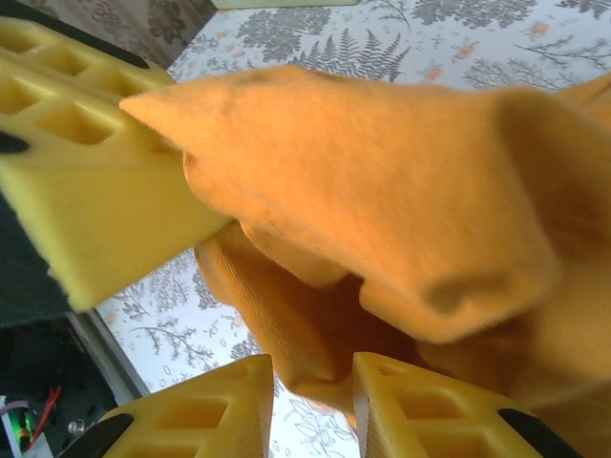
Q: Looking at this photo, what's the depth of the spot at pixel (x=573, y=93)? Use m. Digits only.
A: 0.24
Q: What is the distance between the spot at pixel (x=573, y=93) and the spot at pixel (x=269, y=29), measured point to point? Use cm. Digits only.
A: 40
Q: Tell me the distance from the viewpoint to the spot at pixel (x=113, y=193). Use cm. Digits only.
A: 6
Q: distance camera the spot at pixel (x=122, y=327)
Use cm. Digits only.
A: 39
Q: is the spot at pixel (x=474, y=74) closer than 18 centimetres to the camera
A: No.
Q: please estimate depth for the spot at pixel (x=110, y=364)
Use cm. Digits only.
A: 36
